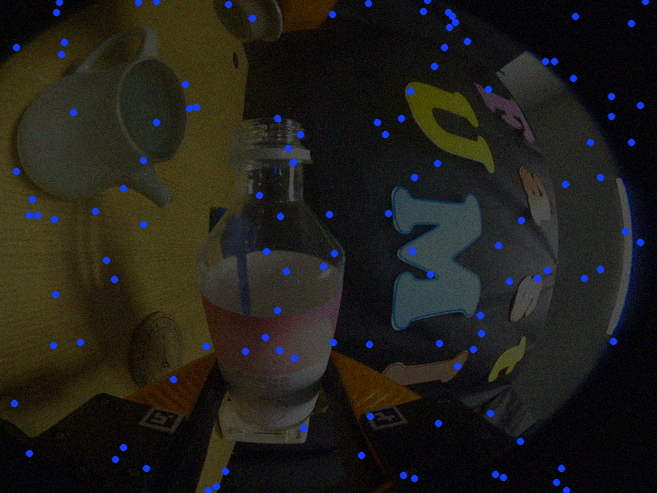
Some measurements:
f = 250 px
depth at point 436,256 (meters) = 0.55
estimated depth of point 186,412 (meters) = 0.06
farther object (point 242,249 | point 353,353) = point 353,353
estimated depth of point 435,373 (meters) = 0.56
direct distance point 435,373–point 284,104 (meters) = 0.93
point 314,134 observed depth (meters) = 0.52
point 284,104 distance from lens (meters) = 0.51
